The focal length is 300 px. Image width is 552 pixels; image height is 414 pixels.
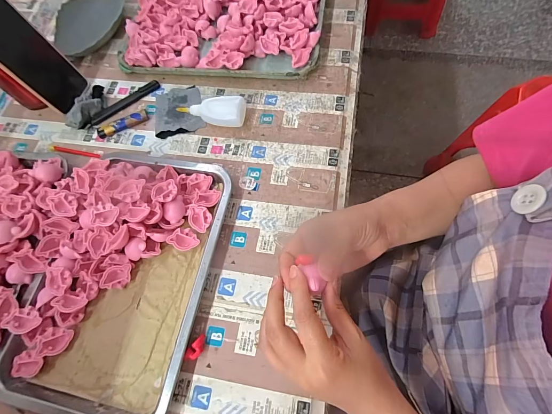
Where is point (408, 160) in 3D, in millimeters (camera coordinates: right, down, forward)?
(522, -185, 1196)

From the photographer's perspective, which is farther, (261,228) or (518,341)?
(261,228)

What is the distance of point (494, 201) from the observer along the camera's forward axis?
0.261m

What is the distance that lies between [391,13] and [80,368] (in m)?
1.625

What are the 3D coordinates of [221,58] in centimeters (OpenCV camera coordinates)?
(-8.6, -23.3, 47.6)

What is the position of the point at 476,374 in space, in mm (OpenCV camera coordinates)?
(162, 135, 244)

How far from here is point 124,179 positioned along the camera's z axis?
0.378m

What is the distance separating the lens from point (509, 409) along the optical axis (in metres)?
0.200

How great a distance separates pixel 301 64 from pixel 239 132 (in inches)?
5.76

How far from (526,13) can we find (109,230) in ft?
6.462

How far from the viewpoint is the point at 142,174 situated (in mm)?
412

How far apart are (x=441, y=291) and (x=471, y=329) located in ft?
0.161

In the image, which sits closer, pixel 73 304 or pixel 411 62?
pixel 73 304

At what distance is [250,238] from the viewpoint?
0.386 m

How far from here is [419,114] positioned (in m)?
1.268

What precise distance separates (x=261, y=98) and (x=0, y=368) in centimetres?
46.7

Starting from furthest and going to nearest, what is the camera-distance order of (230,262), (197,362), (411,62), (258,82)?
(411,62) → (258,82) → (230,262) → (197,362)

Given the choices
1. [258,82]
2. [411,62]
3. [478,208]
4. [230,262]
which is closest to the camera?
[478,208]

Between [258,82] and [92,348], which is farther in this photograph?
[258,82]

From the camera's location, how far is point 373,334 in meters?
0.381

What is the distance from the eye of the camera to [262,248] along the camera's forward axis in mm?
379

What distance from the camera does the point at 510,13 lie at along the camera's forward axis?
4.693ft

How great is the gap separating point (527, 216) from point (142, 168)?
0.421m
